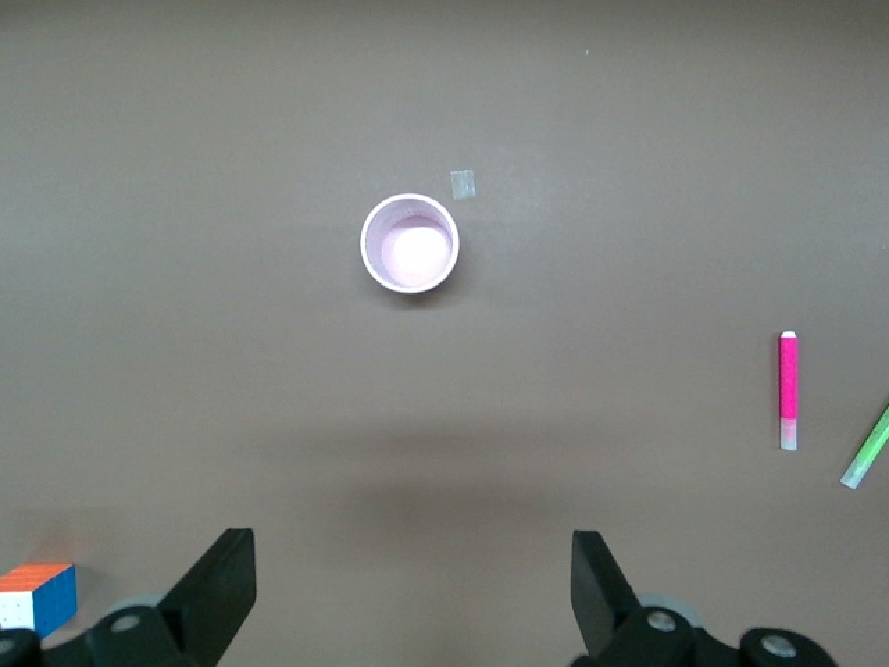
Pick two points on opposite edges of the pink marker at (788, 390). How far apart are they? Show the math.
Actual span ≈ 13.2 cm
Edges: (788, 331), (788, 449)
Span in pixels = 449 − 331 = 118 px
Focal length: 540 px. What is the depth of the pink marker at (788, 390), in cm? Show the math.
Depth = focal length × actual span ÷ span in pixels = 540 × 13.2 ÷ 118 = 60.4 cm
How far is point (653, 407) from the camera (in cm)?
59.8
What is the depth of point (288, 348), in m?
0.595
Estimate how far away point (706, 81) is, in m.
0.567
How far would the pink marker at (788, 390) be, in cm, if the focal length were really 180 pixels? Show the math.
Depth = focal length × actual span ÷ span in pixels = 180 × 13.2 ÷ 118 = 20.1 cm
